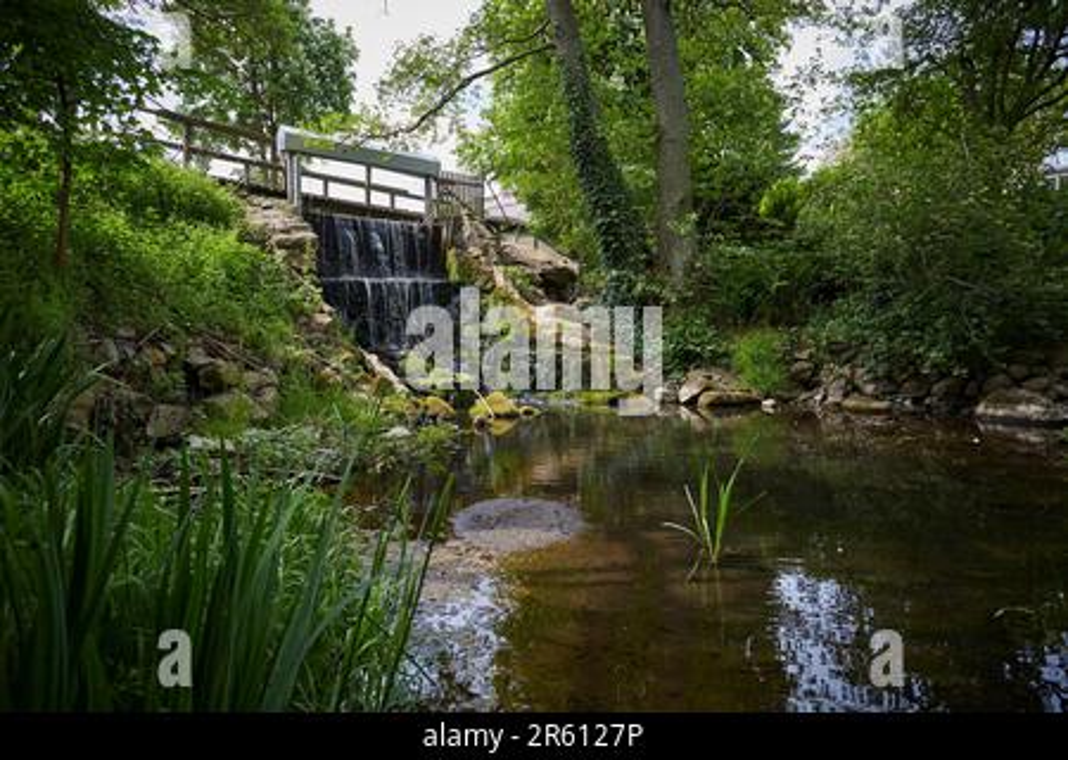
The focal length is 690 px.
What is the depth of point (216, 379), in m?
5.820
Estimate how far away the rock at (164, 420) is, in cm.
505.1
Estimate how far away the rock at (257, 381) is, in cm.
612.1
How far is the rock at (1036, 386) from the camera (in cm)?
767.0
